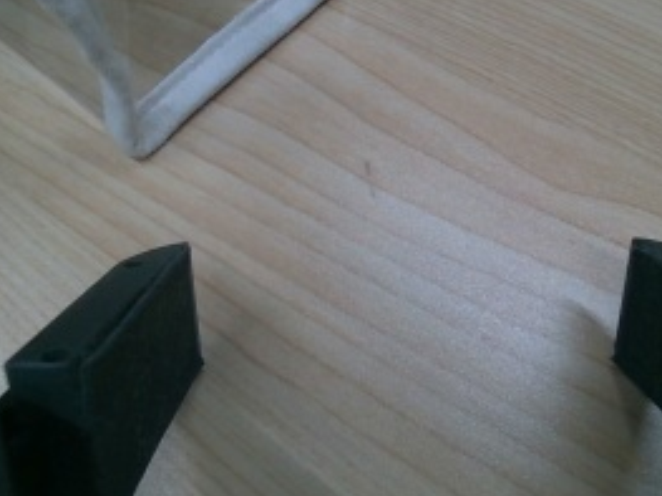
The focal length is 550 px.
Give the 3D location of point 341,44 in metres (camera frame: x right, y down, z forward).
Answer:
(0.003, -0.054, 0.143)

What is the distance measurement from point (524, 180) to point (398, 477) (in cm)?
6.9

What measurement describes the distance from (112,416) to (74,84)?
10.5 centimetres

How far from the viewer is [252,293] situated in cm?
11.4

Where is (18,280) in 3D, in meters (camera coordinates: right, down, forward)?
(-0.065, 0.007, 0.118)

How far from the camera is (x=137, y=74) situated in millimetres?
141

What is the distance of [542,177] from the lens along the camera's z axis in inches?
4.81

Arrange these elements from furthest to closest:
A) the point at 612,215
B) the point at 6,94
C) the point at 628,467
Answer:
the point at 6,94
the point at 612,215
the point at 628,467

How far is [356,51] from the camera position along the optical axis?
0.464ft

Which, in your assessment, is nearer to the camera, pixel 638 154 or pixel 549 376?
pixel 549 376

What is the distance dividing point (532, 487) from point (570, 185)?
6.5cm

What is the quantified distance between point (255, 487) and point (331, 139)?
2.98 inches

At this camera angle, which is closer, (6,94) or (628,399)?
(628,399)

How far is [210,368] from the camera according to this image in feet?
0.352

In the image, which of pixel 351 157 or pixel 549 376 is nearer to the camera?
pixel 549 376

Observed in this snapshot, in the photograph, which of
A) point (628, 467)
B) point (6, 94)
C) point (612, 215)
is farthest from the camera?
point (6, 94)

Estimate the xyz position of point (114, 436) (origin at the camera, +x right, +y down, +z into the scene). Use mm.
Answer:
(-25, 22, 66)

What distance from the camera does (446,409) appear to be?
10.1 cm

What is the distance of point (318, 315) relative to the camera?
0.111 meters

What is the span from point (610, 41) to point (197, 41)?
110 mm

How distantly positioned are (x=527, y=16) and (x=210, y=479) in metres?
0.136

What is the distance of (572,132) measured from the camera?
0.127 meters

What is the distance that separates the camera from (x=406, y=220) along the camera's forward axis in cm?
11.9
